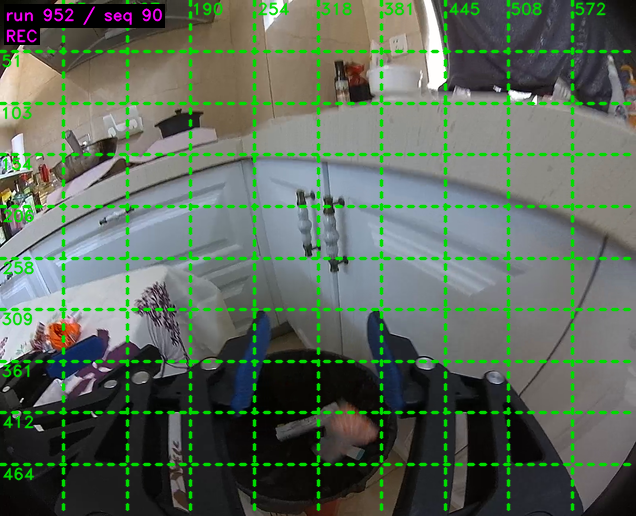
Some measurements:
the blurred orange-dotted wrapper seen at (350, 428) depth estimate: 34 centimetres.
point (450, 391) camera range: 6 centimetres.
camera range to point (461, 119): 12 centimetres.
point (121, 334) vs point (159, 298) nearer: Point (121, 334).
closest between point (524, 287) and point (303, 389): Point (524, 287).
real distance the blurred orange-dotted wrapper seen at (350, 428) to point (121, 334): 38 centimetres.
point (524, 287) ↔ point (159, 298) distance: 42 centimetres.
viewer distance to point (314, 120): 27 centimetres.
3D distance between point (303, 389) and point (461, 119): 46 centimetres.
